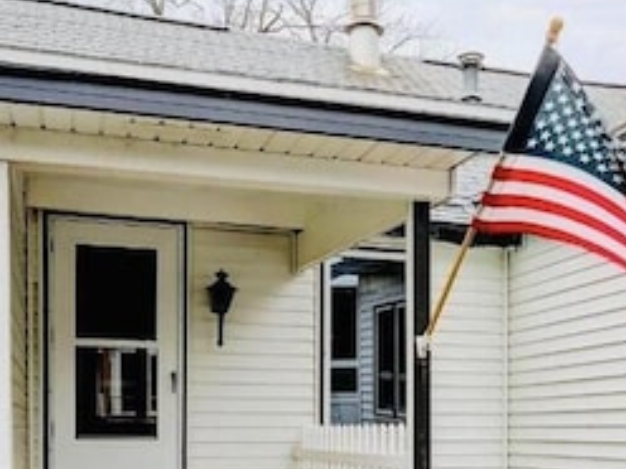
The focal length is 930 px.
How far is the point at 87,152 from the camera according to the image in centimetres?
413

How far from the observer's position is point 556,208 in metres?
3.88

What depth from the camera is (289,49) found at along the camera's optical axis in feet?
30.8

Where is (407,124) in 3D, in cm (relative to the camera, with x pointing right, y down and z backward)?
(43, -49, -428)

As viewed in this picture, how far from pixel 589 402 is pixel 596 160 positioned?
3466 millimetres

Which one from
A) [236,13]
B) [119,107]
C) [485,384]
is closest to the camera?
[119,107]

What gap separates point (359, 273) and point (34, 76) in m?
4.72

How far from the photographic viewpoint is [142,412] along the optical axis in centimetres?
641

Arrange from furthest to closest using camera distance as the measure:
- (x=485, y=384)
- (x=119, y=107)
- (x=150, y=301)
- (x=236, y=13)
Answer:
(x=236, y=13) → (x=485, y=384) → (x=150, y=301) → (x=119, y=107)

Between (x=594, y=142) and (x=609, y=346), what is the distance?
123 inches

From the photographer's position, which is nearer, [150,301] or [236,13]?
[150,301]

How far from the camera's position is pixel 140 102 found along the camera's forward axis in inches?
153

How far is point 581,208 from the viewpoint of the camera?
3.84m

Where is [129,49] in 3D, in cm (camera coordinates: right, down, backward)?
(-155, -155, -820)

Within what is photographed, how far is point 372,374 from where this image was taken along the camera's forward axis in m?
8.34

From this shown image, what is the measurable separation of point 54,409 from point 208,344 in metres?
1.16

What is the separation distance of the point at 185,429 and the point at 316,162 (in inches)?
109

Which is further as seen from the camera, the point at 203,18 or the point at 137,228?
the point at 203,18

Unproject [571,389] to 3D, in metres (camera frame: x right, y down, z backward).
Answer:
(2.00, 1.20, -7.07)

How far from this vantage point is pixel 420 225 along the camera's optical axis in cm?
476

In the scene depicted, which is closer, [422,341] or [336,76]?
[422,341]

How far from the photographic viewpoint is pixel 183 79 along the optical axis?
3.92 meters

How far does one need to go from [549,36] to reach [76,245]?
3.65 metres
